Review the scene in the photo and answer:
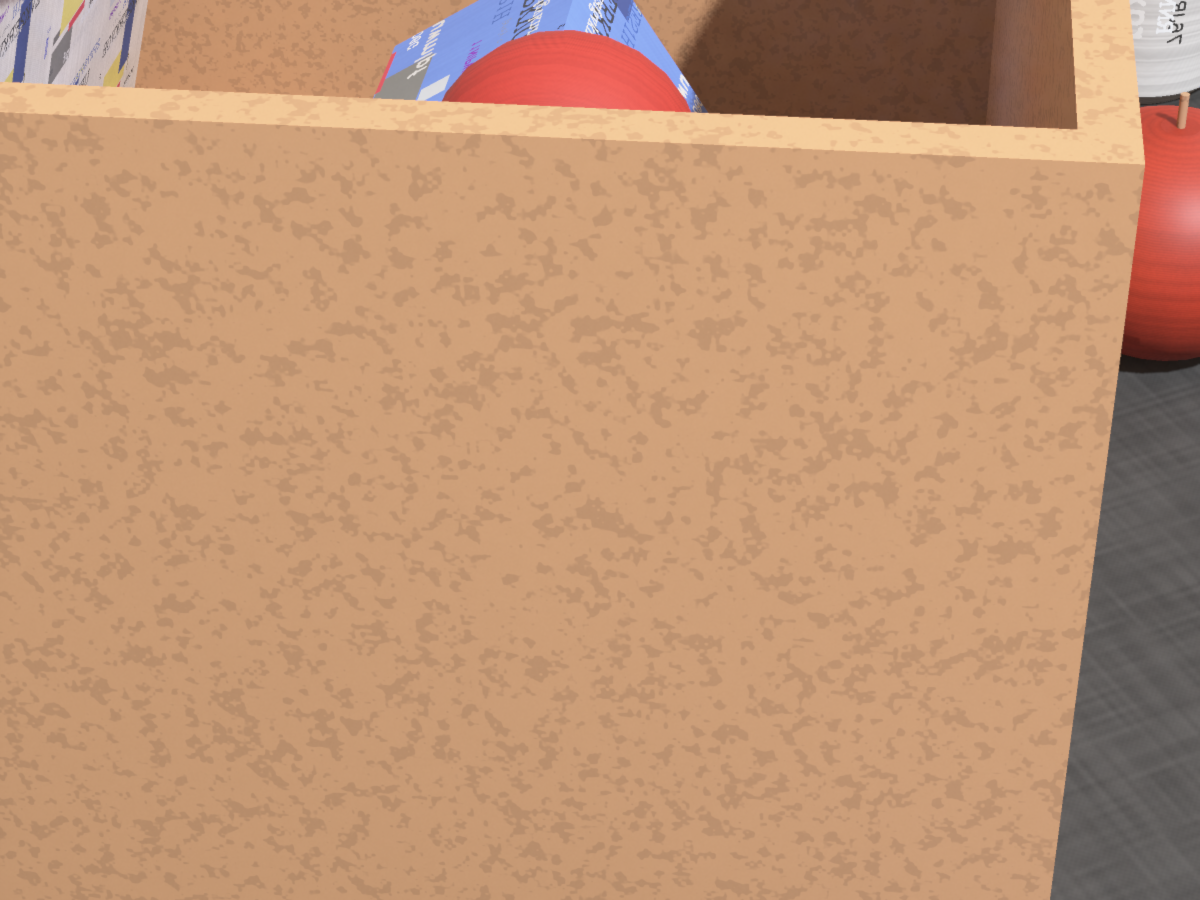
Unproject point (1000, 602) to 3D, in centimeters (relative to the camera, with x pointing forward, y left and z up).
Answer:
(42.1, -6.9, -2.6)

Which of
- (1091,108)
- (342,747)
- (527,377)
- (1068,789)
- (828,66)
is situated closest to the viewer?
(1091,108)

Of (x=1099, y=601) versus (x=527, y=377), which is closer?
(x=527, y=377)

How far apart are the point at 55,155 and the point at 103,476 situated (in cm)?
6.5

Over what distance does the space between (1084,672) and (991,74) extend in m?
0.25

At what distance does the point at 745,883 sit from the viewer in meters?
0.47

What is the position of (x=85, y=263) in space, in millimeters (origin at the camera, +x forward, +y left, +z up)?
(403, 85, 31)

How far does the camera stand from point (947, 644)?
428 millimetres

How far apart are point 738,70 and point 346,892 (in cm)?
39.3

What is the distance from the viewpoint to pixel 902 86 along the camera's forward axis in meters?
0.80

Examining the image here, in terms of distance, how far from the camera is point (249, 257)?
1.305 ft

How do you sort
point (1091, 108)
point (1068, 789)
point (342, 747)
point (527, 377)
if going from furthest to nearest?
point (1068, 789), point (342, 747), point (527, 377), point (1091, 108)

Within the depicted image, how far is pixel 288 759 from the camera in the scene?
0.47 m

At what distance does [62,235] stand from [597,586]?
0.11 meters

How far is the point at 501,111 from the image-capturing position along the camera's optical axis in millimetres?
384

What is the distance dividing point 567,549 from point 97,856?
0.13 metres

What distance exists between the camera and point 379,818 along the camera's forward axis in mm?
474

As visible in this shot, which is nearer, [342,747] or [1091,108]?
[1091,108]

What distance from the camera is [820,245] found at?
38.2 centimetres

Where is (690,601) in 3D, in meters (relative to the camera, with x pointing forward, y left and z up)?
(0.430, -0.016, -0.027)

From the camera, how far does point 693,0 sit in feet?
2.59

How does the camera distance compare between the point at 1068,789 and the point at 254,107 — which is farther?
the point at 1068,789

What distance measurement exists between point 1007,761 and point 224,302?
164mm
